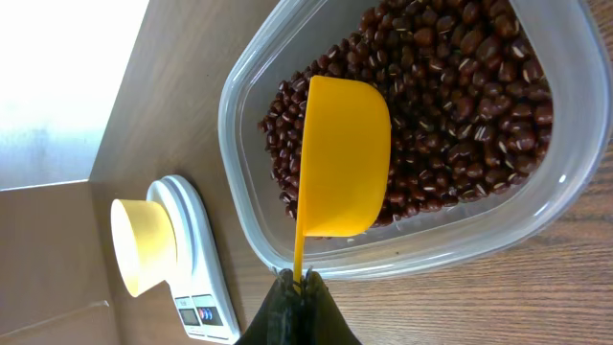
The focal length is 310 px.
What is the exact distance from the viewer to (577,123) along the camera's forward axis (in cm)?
6.9

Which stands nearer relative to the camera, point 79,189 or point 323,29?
point 323,29

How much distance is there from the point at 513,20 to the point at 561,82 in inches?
1.54

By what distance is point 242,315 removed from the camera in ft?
1.15

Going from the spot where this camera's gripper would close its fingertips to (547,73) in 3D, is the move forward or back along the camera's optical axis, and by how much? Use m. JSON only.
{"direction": "back", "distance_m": 0.023}

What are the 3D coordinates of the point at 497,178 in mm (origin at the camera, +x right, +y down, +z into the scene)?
(70, 2, 112)

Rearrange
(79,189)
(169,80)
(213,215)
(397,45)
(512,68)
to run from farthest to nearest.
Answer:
(79,189)
(169,80)
(213,215)
(397,45)
(512,68)

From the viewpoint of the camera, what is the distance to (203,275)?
36.2 cm

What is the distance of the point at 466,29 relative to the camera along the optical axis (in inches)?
4.28

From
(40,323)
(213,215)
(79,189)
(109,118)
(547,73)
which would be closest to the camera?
(547,73)

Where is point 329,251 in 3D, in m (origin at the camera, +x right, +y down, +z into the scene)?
(0.011, 0.035, 0.137)

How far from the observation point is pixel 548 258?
0.447ft

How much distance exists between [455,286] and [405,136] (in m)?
0.09

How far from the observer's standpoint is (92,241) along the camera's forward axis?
1032 millimetres

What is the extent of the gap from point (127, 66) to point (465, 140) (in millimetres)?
630

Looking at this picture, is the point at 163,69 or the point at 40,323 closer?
the point at 163,69

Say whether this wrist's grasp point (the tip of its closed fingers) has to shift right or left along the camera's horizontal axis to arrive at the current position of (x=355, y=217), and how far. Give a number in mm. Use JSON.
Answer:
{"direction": "right", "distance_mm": 18}

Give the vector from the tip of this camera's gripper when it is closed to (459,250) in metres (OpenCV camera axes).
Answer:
(0.048, -0.011, 0.000)

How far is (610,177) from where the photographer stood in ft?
0.39

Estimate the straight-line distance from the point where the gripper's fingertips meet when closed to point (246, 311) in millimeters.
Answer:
283

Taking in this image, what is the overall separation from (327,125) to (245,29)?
0.23m

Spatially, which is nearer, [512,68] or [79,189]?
[512,68]

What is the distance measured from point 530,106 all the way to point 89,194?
1.28 metres

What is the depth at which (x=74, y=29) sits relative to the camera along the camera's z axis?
0.47 meters

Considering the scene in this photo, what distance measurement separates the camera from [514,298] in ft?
0.48

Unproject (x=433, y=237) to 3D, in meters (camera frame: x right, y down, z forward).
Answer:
(0.042, 0.021, 0.100)

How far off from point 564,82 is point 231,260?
1.125 ft
